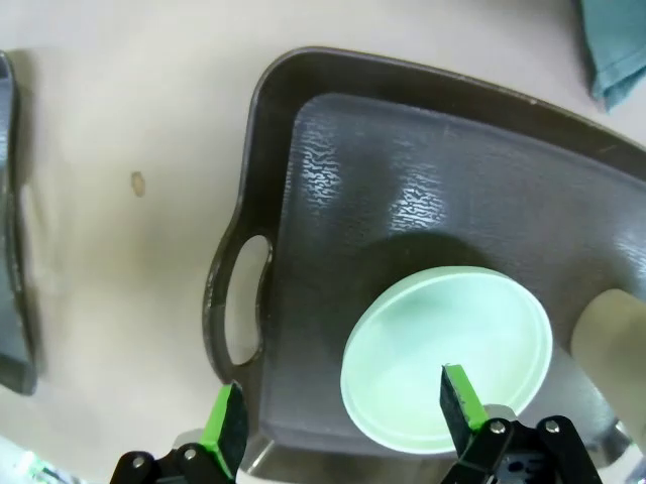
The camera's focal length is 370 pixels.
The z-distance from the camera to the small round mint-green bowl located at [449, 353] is 19.9 cm.
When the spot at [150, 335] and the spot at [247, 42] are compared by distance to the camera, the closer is the spot at [247, 42].
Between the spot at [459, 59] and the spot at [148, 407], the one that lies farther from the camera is the spot at [148, 407].
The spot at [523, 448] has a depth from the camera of 8.1 cm.
